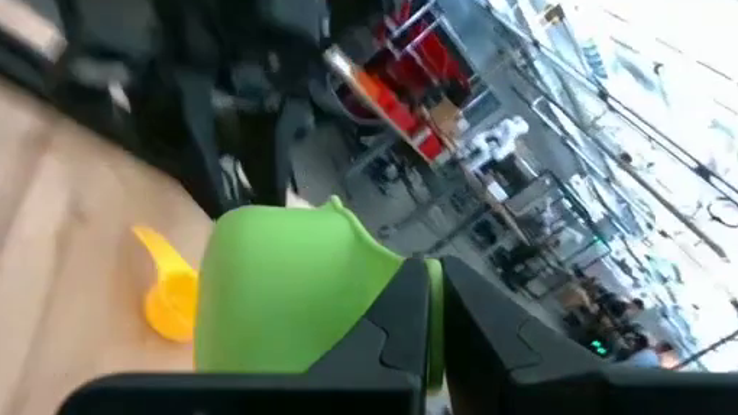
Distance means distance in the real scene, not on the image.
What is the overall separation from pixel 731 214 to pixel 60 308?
4.88 metres

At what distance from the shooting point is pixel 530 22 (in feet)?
15.47

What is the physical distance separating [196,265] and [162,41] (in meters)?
0.40

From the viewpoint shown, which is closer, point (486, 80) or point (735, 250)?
point (735, 250)

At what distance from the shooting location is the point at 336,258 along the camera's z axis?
0.15 m

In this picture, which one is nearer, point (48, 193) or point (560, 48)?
point (48, 193)

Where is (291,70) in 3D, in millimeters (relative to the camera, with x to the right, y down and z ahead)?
(-50, -89, 301)

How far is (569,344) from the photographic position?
0.214ft

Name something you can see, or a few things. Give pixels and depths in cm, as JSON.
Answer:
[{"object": "yellow cup", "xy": [170, 292], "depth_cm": 48.6}, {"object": "green cup", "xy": [294, 294], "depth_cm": 14.2}]

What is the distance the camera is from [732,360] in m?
3.36

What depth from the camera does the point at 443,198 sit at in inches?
155.48

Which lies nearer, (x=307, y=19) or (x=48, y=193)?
(x=307, y=19)

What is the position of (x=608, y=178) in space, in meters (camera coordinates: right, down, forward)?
(2.469, -0.300, 4.739)

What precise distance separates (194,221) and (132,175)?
9.8 cm

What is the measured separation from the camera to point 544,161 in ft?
16.61

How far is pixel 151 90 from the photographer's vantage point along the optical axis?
9.71 inches

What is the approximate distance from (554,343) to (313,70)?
27.1cm

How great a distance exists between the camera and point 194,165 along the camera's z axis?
0.25m
